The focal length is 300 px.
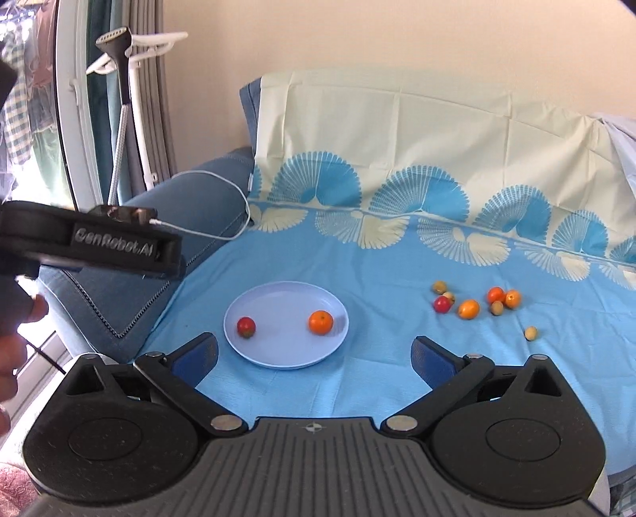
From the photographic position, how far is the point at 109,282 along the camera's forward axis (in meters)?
0.371

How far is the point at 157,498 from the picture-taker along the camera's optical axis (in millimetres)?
32

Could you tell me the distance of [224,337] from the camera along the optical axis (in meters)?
0.446

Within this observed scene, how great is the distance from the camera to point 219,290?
1.815 ft

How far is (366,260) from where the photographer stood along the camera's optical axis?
25.39 inches

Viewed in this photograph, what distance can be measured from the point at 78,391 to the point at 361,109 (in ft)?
2.651

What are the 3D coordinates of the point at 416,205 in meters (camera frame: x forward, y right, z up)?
(0.750, 0.268, 0.165)

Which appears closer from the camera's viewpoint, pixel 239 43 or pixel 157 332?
pixel 157 332

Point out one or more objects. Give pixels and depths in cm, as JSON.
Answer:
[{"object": "red tomato", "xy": [246, 326], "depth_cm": 44.3}, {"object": "orange fruit", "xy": [320, 322], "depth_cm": 45.5}, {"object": "pale blue plate", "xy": [278, 296], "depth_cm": 52.8}]

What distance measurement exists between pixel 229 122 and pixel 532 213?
103.7 cm

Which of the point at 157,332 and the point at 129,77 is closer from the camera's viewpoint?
the point at 157,332

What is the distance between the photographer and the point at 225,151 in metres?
1.041

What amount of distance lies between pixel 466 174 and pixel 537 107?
327mm

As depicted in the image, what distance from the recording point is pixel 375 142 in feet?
2.393

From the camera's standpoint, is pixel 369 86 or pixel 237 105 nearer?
pixel 369 86

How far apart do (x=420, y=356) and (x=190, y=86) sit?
120.5cm

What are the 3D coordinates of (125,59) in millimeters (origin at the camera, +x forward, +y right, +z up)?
(584, -567, 615)

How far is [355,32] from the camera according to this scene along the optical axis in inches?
27.01
